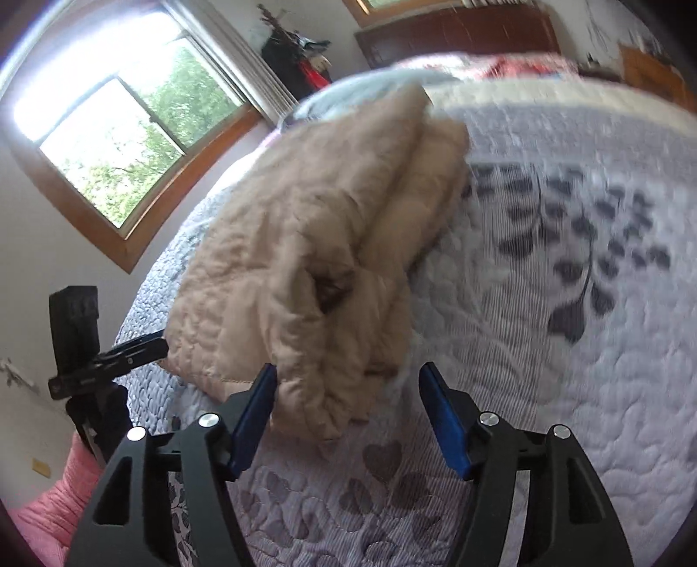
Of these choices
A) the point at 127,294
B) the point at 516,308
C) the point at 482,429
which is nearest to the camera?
the point at 482,429

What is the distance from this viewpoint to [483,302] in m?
0.148

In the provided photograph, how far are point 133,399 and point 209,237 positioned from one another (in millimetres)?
354

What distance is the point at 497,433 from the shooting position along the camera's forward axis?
6.4 cm

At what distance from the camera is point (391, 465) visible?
0.406 feet

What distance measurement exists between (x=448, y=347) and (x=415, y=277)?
0.055m

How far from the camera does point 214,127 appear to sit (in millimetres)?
1426

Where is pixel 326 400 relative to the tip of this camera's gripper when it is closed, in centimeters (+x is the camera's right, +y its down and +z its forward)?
(-1.1, 0.8, -1.9)

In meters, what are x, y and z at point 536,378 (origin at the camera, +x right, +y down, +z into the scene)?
(0.098, 0.042, 0.110)

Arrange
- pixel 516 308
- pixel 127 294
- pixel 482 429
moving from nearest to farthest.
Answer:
pixel 482 429
pixel 516 308
pixel 127 294

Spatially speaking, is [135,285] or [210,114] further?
[210,114]

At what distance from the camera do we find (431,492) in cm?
10.5

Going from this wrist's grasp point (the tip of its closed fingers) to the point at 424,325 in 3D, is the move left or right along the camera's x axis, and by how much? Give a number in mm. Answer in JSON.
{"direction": "right", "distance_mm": 45}

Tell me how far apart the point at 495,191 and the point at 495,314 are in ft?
0.377

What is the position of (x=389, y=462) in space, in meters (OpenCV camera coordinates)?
(0.022, 0.090, 0.125)

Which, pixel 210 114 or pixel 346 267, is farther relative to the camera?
pixel 210 114

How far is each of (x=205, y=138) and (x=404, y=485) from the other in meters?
2.010

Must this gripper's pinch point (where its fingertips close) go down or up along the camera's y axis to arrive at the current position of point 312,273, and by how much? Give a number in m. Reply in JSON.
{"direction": "up", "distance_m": 0.047}

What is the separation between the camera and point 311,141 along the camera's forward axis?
0.210 meters

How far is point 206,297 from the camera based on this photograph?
164 mm

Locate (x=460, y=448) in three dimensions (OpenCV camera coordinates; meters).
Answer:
(0.034, 0.045, 0.066)

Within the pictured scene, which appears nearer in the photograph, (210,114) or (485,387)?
(485,387)

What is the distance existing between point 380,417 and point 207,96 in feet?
7.397

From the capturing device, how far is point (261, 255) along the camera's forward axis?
0.149m

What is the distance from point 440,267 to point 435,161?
0.233 ft

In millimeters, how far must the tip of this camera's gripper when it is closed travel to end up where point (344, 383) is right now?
17

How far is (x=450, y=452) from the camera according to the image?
0.241 ft
